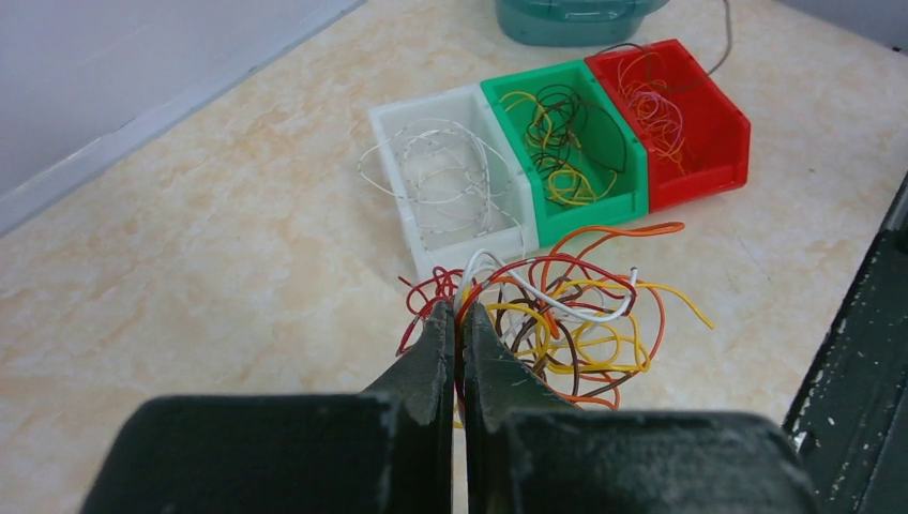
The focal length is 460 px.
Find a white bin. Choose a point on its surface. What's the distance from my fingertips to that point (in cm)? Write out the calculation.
Where the fingertips would meet: at (461, 317), depth ≈ 14.9 cm
White bin: at (458, 106), depth ≈ 48.5 cm
Forward = object depth - fingertip depth = 48.5 - 14.9 = 33.6 cm
Right of the fingertips ≈ -0.3 cm
Down from the fingertips ≈ -17.7 cm
Straight-line distance = sqrt(forward^2 + right^2 + down^2) = sqrt(33.6^2 + (-0.3)^2 + (-17.7)^2) = 38.0 cm
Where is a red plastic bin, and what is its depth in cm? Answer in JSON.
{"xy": [710, 171], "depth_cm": 47.2}
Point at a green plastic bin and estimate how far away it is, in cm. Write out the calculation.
Location: (606, 138)
Edges: (544, 68), (602, 224)
Apparent size = sqrt((602 - 544)^2 + (224 - 68)^2) = 166 px
Physical size ≈ 17.9 cm
Distance = focal length * physical size / apparent size = 460 * 17.9 / 166 = 49.6 cm
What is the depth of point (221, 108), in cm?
57.0
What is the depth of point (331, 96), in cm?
58.1
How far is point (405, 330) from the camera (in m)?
0.44
